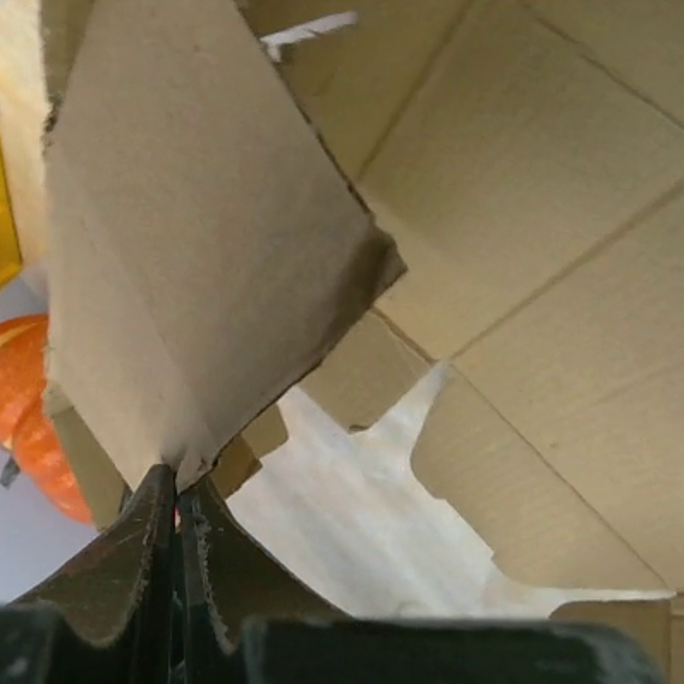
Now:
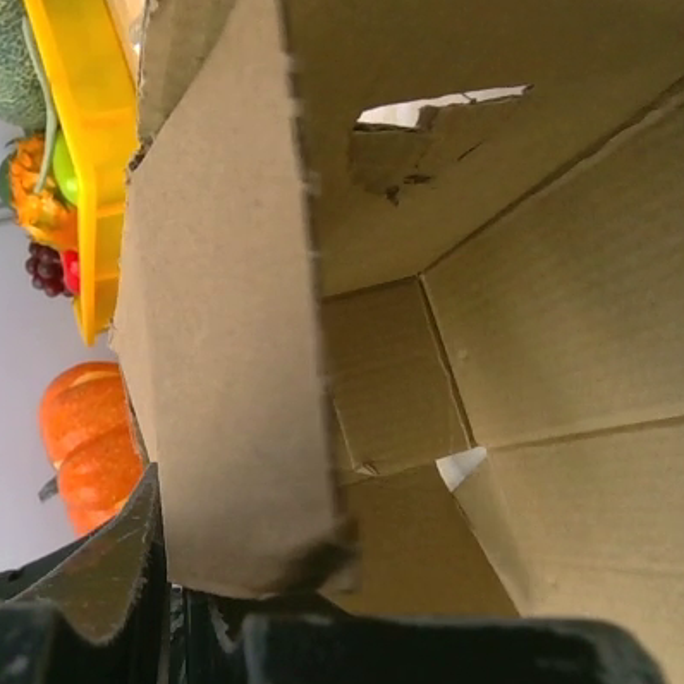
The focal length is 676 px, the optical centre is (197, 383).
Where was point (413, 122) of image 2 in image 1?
out of view
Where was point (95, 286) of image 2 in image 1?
out of view
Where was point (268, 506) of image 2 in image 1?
moved
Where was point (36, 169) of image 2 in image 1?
out of view
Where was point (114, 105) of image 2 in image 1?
out of view
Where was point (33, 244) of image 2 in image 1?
out of view
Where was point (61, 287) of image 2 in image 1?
out of view
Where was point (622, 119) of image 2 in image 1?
out of view
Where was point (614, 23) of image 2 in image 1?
out of view
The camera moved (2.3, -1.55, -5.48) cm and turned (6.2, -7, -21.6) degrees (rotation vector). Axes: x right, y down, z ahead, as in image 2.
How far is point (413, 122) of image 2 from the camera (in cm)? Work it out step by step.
Match in image 1: out of view, so can't triangulate
Estimated depth ~ 12.1 cm
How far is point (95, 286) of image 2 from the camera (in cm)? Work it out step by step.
Match in image 1: out of view, so can't triangulate
Estimated depth ~ 63.8 cm
